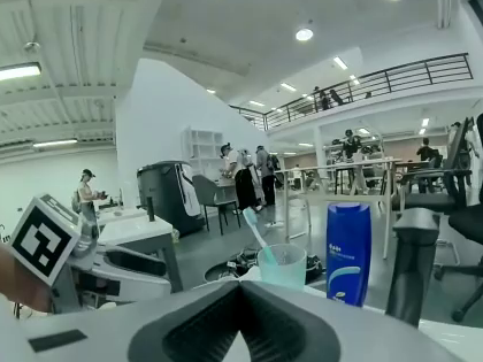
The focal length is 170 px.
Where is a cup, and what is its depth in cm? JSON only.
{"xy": [288, 274], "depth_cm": 23.4}
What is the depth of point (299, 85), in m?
6.886
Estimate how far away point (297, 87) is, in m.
7.101
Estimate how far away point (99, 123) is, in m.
3.062
